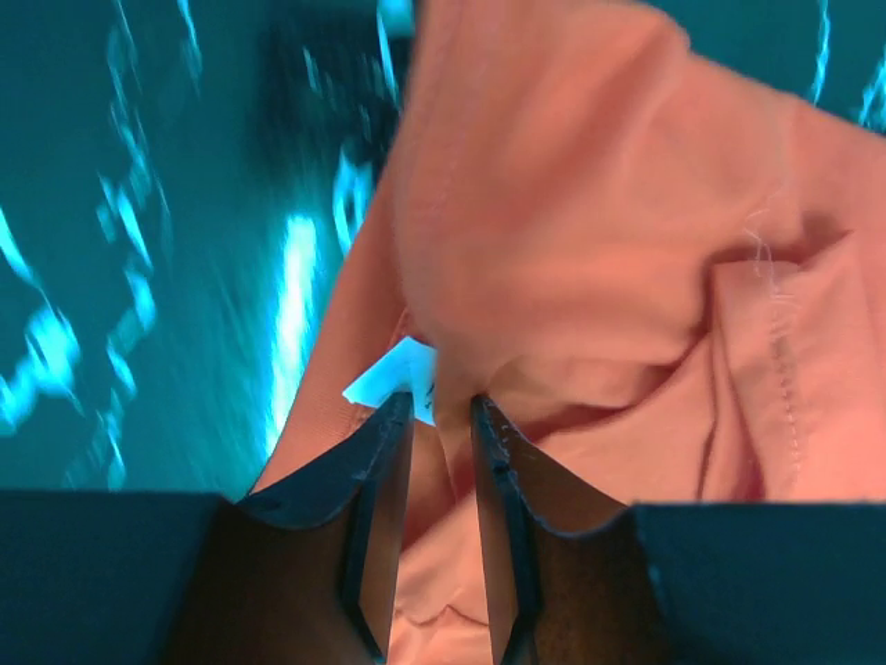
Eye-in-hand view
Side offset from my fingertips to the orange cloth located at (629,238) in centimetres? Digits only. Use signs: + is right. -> +4.7
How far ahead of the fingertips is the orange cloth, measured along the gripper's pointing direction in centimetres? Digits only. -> 2.3
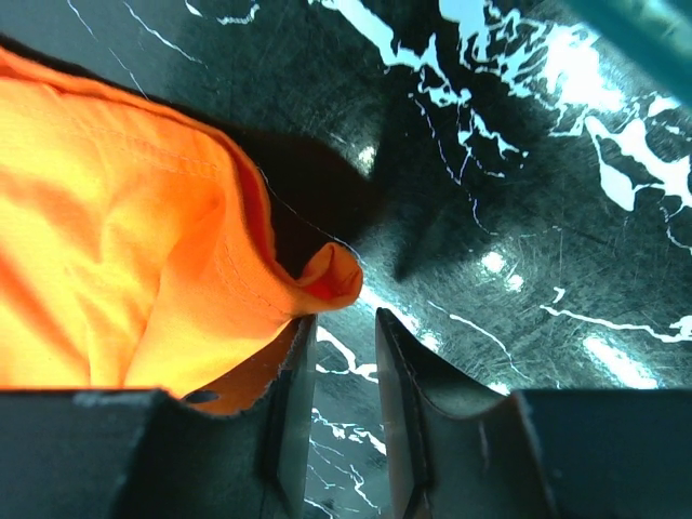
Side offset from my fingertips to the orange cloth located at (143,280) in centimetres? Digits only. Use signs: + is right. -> -8.7
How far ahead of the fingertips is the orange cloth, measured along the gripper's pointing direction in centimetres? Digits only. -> 3.0
